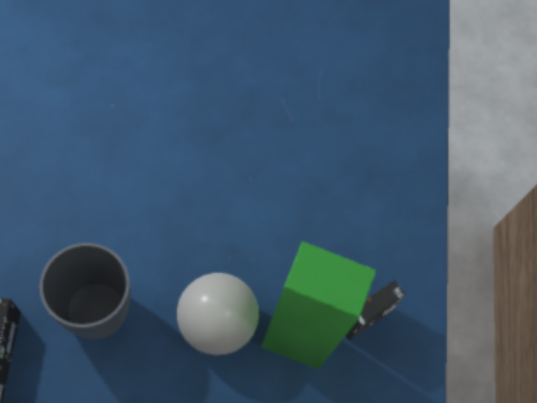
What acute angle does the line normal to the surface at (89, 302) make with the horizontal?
90°.

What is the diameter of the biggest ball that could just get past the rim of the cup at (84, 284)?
6.2 cm.

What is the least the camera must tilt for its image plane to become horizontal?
23°.

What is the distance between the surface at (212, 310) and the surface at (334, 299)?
14.1 cm.

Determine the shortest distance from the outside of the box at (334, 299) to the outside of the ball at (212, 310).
1.0 cm.

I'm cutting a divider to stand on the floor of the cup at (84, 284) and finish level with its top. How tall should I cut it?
7.6 cm.

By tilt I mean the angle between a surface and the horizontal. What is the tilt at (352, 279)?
0°.

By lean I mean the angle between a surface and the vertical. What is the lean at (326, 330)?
0°.

